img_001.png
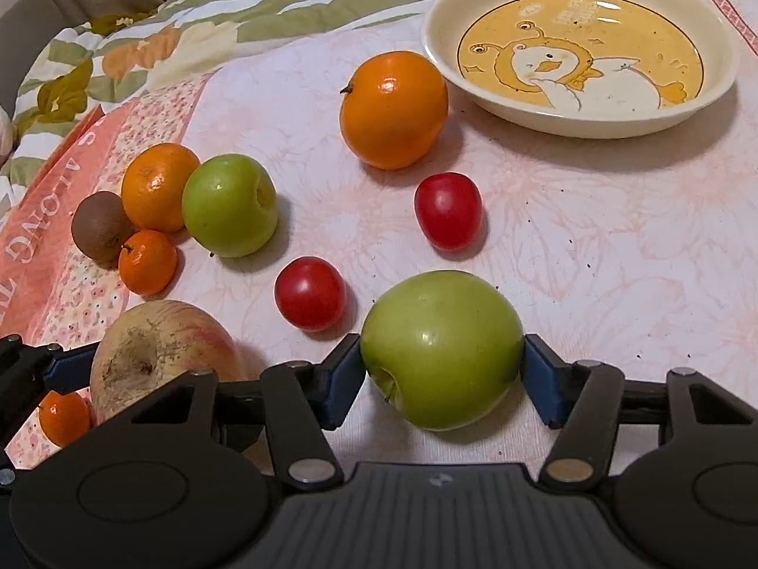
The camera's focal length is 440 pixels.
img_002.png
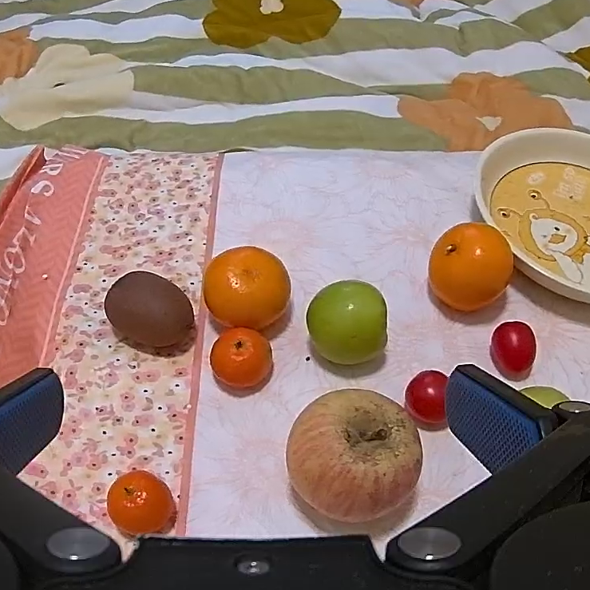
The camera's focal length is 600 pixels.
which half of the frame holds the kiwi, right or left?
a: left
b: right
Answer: a
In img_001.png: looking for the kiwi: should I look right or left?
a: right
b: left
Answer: b
